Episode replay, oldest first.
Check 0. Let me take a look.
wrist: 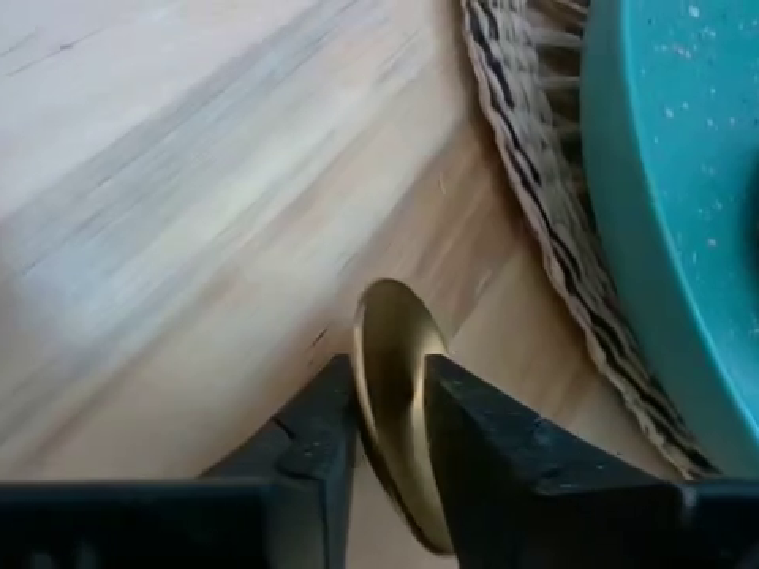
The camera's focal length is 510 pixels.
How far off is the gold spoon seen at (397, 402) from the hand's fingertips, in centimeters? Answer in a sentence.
The gold spoon seen at (397, 402) sits 1.4 centimetres from the gripper's fingertips.
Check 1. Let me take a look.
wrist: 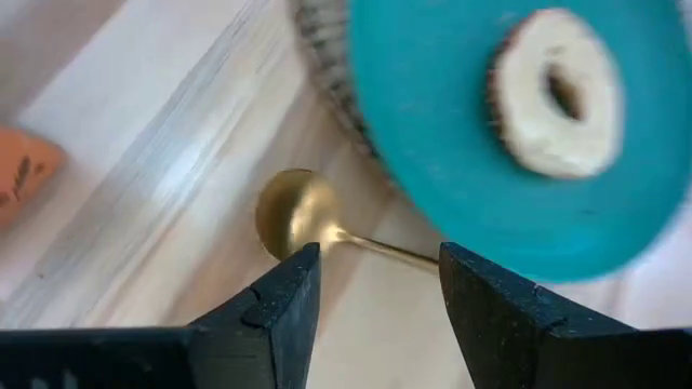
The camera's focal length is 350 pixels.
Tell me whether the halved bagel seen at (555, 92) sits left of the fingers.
No.
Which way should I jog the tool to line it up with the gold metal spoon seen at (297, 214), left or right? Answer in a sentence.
Relative to the end effector, the gold metal spoon seen at (297, 214) falls on the left.
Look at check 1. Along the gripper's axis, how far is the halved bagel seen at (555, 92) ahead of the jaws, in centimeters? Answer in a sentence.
The remaining forward travel before the fingers are even with the halved bagel seen at (555, 92) is 12.2 centimetres.
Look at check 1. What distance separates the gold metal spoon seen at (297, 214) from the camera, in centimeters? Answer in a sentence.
The range from the camera to the gold metal spoon seen at (297, 214) is 16.3 centimetres.
